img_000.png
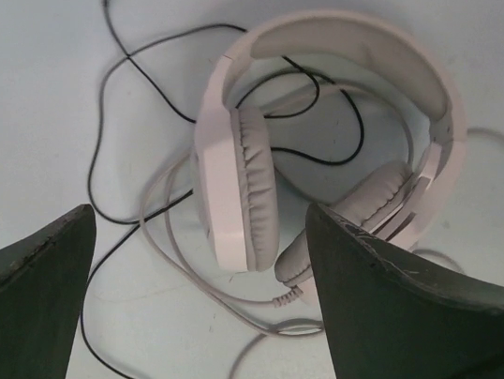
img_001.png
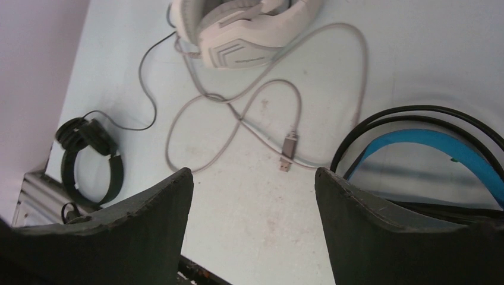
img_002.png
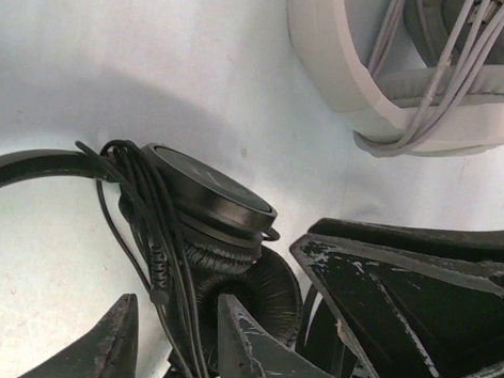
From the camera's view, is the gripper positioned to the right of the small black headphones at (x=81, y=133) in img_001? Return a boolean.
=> true
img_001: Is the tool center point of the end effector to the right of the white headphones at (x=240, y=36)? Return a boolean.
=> true
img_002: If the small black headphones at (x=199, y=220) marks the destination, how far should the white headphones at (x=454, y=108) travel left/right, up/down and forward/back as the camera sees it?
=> 5.9 inches to the left / 2.8 inches down / 3.0 inches back
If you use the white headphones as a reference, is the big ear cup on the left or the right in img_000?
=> left
